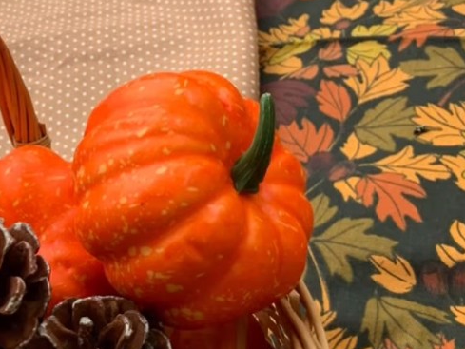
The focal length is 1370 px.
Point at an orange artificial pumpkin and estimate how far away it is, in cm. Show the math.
Position in the image: (191, 199)
Endpoints: (125, 85), (255, 309)
Apparent span = √((255 − 125)² + (309 − 85)²) = 259 px
Actual span ≈ 10.4 cm
Depth = focal length × actual span / apparent span = 1370 × 10.4 / 259 = 55.0 cm
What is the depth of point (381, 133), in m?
0.80
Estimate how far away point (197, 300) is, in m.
0.54
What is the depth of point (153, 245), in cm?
54.2
